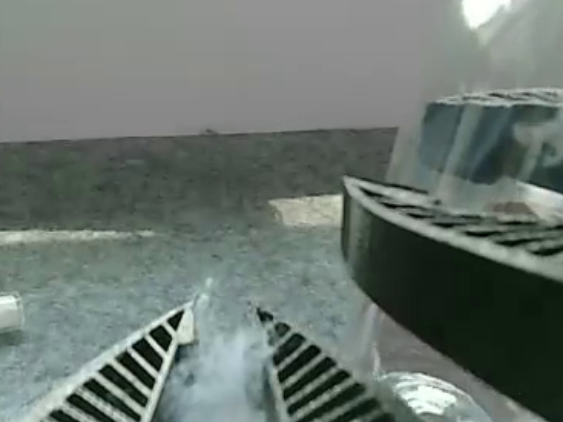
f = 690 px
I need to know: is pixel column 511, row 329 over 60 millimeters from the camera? Yes
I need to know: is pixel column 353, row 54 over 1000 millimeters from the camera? No
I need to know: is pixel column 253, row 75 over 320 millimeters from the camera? Yes
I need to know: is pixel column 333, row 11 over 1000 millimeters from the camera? No
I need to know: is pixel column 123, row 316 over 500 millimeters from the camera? No
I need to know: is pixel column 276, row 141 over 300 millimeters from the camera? Yes
